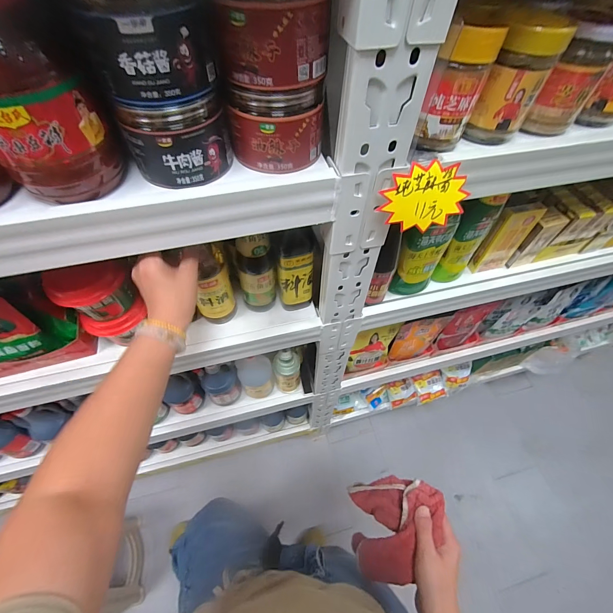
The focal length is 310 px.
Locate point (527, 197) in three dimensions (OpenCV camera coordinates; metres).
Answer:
(0.434, -0.215, 0.616)

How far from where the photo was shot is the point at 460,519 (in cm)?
126.1

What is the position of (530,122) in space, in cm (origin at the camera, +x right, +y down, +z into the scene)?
(28.3, -23.3, 39.6)

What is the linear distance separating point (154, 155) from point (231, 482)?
1.330 meters

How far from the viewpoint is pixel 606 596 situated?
3.877 feet

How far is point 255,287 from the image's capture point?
533 millimetres

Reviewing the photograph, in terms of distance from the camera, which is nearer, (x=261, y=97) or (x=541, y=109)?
(x=261, y=97)

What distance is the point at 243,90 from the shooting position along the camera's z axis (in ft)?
0.923

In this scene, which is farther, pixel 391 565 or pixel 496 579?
pixel 496 579

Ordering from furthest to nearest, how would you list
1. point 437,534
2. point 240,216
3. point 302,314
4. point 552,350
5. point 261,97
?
point 552,350 > point 302,314 > point 437,534 > point 240,216 > point 261,97

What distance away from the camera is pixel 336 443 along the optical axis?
4.507 ft

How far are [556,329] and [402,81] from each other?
1147 millimetres

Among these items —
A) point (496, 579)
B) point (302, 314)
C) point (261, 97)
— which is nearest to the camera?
point (261, 97)

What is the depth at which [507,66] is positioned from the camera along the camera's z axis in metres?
0.327

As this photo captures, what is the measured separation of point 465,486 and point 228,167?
4.888ft

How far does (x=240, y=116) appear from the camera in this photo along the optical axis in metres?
0.299

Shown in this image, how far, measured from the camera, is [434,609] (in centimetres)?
35.5

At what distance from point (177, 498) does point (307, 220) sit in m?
1.324

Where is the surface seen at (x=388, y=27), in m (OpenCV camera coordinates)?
(0.061, -0.209, 0.235)

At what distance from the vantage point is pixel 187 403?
79.8cm

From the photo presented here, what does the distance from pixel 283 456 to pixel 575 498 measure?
1241 mm

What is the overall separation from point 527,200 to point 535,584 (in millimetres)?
1487

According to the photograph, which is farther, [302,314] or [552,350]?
[552,350]
